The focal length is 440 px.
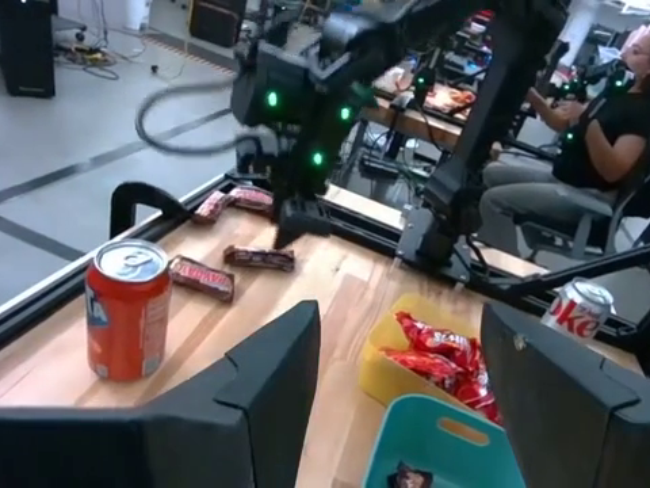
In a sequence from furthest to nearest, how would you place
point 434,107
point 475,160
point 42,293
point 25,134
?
point 25,134
point 434,107
point 475,160
point 42,293

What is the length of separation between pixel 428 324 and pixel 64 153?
8.443 feet

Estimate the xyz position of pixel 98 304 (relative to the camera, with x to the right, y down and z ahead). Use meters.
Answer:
(-0.181, 0.048, 0.368)

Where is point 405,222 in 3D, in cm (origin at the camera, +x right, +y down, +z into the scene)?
(14.5, -3.7, 77.5)

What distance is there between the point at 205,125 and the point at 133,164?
34.72 inches

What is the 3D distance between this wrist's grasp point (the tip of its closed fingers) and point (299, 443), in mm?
38

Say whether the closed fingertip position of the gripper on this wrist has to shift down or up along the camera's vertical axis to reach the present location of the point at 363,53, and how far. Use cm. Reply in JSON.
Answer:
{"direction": "up", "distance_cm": 20.6}

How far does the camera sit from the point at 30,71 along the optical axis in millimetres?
2926

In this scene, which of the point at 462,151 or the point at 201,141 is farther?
the point at 201,141

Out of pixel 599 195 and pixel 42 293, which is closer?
pixel 42 293

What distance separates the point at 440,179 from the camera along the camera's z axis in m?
0.648

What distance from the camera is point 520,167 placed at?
211.5cm

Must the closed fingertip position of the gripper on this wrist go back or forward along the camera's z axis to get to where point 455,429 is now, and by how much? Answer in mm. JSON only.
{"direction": "forward", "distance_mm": 276}

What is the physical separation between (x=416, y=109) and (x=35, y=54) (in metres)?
2.536

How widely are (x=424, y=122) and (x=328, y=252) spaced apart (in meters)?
1.112

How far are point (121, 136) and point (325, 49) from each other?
9.054 ft

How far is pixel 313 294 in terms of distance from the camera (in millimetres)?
596

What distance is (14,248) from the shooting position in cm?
179.2

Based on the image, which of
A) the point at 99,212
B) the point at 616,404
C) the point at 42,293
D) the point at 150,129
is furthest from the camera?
the point at 150,129

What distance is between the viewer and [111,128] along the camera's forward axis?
2.917m

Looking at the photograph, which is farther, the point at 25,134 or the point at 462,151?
the point at 25,134

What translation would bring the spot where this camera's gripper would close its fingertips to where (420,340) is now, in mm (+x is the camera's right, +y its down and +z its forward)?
(85, 87, 368)

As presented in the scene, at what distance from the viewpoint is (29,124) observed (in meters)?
2.679

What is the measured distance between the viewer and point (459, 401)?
40.6 centimetres

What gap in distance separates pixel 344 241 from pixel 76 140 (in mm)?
2488

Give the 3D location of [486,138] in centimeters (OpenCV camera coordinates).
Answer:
(22.5, -14.6, 59.1)

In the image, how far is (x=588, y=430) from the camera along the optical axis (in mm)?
60
